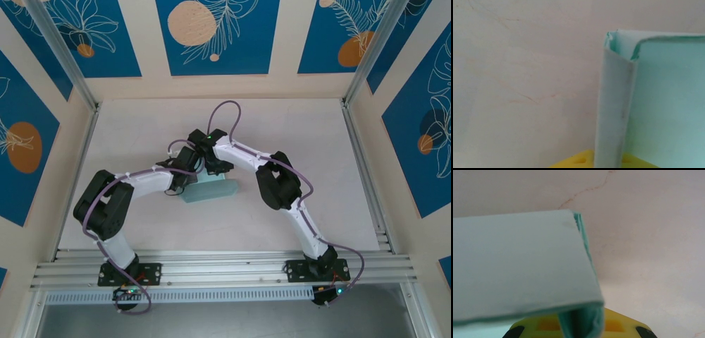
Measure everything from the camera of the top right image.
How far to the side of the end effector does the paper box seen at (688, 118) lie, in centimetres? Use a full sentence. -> With respect to the gripper tips, the lateral displacement of the paper box seen at (688, 118) is 5.1 cm right.
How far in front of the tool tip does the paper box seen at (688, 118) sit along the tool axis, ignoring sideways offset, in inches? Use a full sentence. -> The approach depth from the fingertips to the paper box seen at (688, 118) is about 1.1 in.
